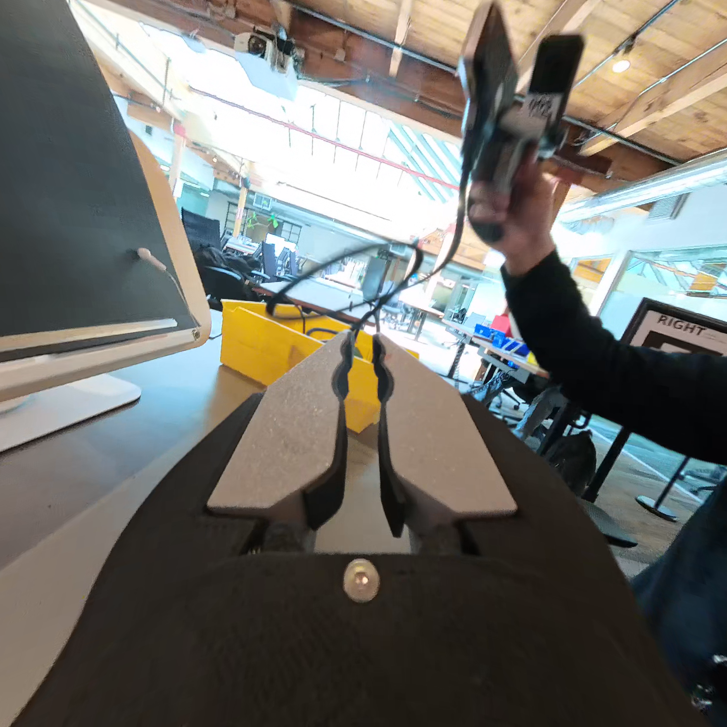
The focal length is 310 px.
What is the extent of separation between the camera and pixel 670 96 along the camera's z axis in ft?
9.002

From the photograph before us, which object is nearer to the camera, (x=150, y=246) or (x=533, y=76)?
(x=150, y=246)

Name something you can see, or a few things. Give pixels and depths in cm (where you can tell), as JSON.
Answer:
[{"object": "cable", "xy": [418, 259]}, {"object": "monitor", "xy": [53, 172], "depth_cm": 23.6}, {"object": "switch", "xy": [490, 59], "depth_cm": 21.2}, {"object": "brown table", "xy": [113, 413], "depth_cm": 31.3}, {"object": "yellow bin", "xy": [266, 345], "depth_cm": 46.0}]

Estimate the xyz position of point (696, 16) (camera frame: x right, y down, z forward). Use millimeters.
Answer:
(2456, -2555, 2292)

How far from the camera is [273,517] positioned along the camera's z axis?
0.208 ft

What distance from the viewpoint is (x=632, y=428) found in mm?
452

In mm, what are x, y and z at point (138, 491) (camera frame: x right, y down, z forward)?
(-170, 97, 237)

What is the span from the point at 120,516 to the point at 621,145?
217.33 inches

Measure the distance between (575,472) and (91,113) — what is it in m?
2.539

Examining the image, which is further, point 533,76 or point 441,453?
point 533,76

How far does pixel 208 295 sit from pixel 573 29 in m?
3.539

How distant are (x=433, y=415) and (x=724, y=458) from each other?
52.9 centimetres

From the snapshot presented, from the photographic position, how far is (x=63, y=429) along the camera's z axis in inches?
10.73

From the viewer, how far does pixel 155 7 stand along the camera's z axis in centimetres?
345.0

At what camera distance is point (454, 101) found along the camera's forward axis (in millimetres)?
3744

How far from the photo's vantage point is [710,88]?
245.4 centimetres

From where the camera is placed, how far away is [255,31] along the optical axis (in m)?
3.196

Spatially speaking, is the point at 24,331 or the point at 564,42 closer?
the point at 24,331
